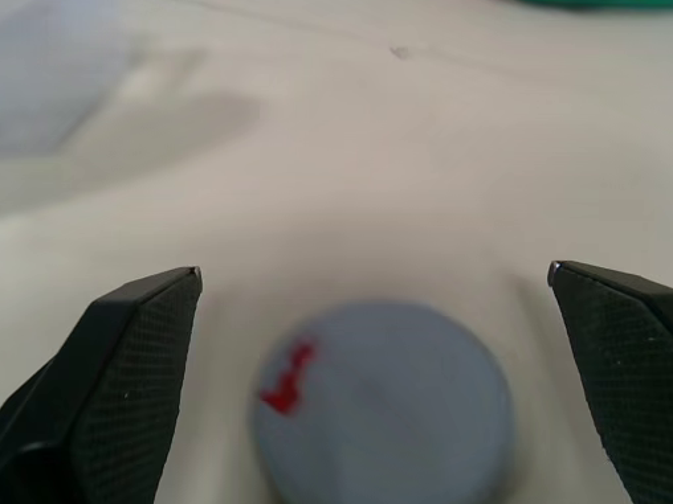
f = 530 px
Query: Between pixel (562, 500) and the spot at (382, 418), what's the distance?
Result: 32 mm.
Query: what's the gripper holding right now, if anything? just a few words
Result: nothing, it's open
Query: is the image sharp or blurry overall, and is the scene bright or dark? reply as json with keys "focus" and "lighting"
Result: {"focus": "blurry", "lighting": "bright"}
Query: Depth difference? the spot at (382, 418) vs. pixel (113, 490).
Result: 21 mm.
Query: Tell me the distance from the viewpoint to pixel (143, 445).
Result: 71 mm.
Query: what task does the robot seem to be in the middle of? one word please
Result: grasping
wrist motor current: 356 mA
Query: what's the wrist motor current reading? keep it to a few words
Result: 356 mA
